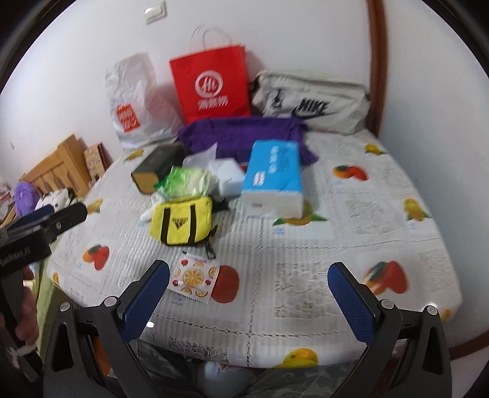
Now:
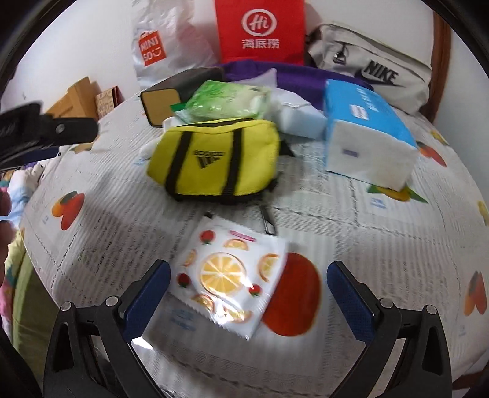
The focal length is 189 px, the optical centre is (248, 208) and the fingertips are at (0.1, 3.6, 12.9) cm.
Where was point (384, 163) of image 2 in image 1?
[278, 207]
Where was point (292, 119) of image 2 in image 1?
[224, 188]
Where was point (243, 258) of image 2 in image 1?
[201, 270]
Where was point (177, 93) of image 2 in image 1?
[156, 175]
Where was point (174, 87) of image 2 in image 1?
[154, 171]
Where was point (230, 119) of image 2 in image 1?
[188, 198]
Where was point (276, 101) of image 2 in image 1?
[215, 175]
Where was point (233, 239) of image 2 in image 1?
[197, 262]
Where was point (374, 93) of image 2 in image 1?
[288, 145]
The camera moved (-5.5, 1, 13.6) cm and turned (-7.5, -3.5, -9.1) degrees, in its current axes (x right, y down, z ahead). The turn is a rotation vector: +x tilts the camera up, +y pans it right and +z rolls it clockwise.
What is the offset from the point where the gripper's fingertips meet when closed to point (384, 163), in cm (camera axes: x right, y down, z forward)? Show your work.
Match in image 1: (278, 207)
Lens distortion: too large to triangulate
Depth by eye ≈ 13.3 cm
Right of the camera ≈ 12.2 cm
Down from the camera ≈ -4.0 cm
Offset = (right, down, depth) - fingertips = (12.2, -4.0, 13.3) - (0.1, 3.6, 12.9) = (12.1, -7.6, 0.4) cm
Between the fingers? no
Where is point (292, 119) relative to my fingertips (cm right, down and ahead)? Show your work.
Match in image 1: (224, 188)
Lens distortion: too large to triangulate
Depth by eye ≈ 17.0 cm
Right of the camera ≈ 4.4 cm
Down from the camera ≈ -8.9 cm
Offset = (right, down, depth) - fingertips = (4.4, -8.9, 17.0) - (0.1, 3.6, 12.9) = (4.3, -12.5, 4.1) cm
Between the fingers? no
